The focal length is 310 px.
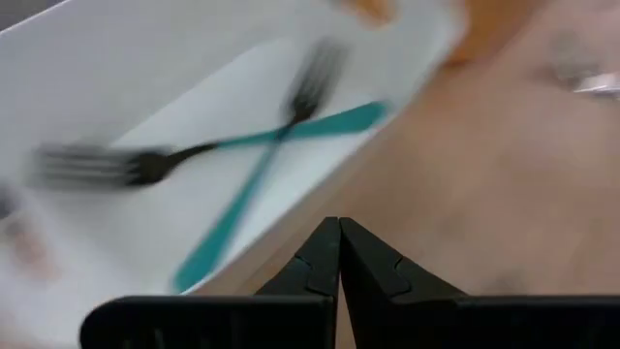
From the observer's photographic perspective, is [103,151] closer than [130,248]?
No

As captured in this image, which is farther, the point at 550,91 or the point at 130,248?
the point at 550,91

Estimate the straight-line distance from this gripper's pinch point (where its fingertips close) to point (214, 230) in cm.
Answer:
9.3

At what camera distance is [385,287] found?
2.40 inches

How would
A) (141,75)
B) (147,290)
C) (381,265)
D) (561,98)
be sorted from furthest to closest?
(561,98) → (141,75) → (147,290) → (381,265)

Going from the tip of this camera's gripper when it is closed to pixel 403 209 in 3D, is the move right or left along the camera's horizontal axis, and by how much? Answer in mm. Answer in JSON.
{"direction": "right", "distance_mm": 43}

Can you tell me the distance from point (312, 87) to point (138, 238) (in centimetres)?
14.4

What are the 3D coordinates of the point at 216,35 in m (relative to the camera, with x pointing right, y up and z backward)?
(-0.064, 0.095, -0.210)

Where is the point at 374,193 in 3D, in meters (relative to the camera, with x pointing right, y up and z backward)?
(0.037, -0.010, -0.188)

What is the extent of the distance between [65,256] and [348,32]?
0.231 meters

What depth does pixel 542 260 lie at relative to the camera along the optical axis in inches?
6.74

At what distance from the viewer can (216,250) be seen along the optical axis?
17.0 centimetres

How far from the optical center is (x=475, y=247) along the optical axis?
0.570ft

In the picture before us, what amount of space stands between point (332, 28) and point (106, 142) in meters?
0.175

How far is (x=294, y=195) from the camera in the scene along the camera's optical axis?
18.5 cm

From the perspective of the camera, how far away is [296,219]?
179mm

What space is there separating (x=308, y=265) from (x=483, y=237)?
0.146m

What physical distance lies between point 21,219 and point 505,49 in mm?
339

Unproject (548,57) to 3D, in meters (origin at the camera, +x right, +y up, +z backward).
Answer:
(0.181, 0.091, -0.238)

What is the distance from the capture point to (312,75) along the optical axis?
223 millimetres

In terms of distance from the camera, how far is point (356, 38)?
0.236 metres

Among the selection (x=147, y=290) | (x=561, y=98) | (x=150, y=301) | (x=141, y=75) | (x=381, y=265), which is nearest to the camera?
(x=150, y=301)

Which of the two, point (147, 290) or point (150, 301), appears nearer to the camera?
point (150, 301)

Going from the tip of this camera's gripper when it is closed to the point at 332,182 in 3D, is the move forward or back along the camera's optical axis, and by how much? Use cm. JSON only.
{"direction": "forward", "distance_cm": 8.1}

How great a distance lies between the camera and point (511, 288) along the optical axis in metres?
0.165

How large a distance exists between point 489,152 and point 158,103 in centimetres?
21.6

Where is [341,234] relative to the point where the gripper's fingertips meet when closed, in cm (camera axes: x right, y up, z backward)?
(-0.2, 0.3, 2.0)
